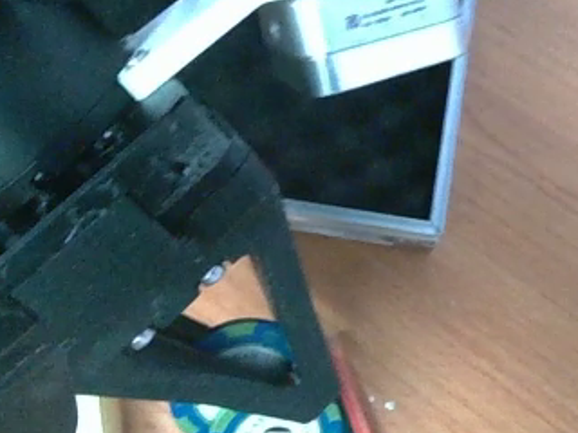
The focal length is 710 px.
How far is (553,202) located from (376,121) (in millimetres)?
79

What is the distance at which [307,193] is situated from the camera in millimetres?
269

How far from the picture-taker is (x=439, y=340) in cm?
26.9

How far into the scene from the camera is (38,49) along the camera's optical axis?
0.143 m

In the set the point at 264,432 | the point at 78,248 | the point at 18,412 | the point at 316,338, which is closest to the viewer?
the point at 18,412

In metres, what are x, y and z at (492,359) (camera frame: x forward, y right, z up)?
(0.265, 0.076, -0.054)

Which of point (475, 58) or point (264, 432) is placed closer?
point (264, 432)

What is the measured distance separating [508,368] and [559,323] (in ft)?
0.086

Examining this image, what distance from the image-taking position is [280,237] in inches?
6.71

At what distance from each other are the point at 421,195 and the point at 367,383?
0.237 ft

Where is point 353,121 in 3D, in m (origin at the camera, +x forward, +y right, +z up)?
(0.275, 0.025, 0.037)

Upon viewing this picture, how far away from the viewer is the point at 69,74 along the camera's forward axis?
14.6 centimetres

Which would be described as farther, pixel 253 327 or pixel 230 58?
pixel 230 58

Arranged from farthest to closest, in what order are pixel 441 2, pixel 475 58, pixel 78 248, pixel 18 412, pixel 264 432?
pixel 475 58 > pixel 264 432 > pixel 441 2 > pixel 78 248 > pixel 18 412

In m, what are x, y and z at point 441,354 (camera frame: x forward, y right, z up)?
(0.267, 0.057, -0.052)

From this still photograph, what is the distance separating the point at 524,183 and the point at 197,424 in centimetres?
15.2

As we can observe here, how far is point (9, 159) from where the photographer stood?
145 millimetres

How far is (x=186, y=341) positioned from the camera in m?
0.202

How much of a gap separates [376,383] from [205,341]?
9.1 cm

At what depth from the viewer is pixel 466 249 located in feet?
0.905

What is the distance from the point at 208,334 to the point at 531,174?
151 mm

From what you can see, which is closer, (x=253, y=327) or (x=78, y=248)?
(x=78, y=248)

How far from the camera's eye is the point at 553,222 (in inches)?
10.81
